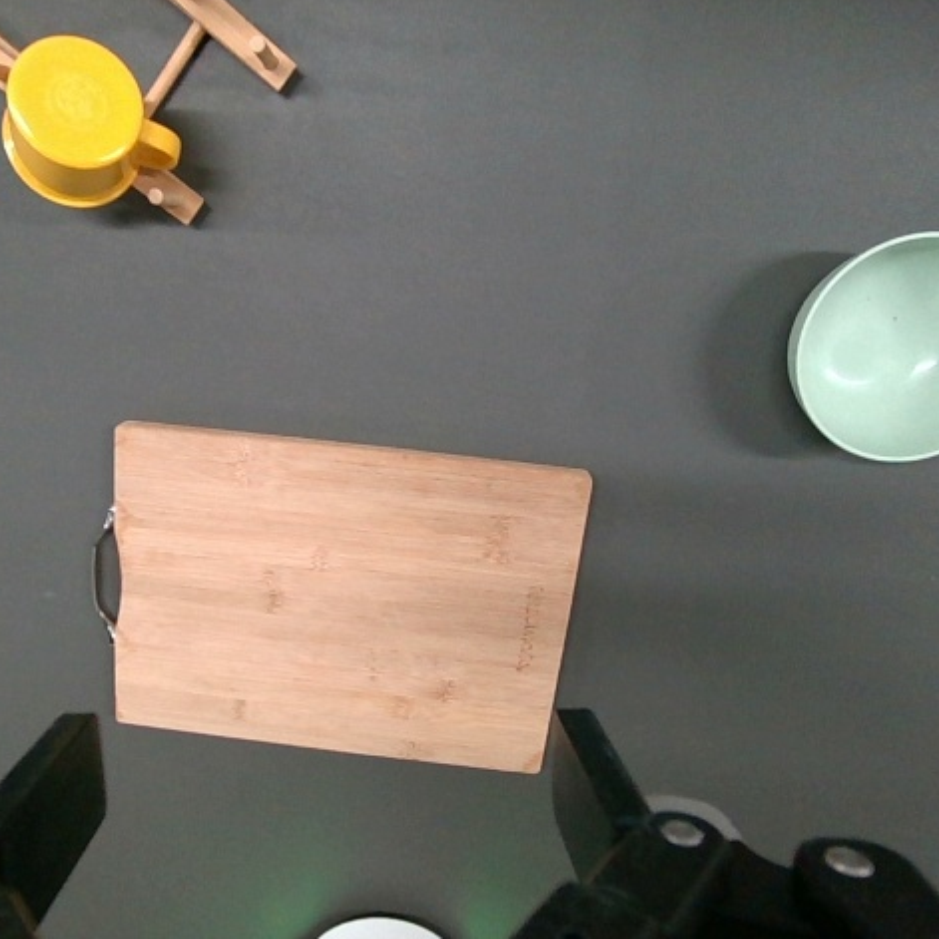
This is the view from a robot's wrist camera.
Q1. Any idea how wide the board is? Round it.
A1. About 13in

Q2. How much distance separates the camera from the board? Round it.
A2. About 22in

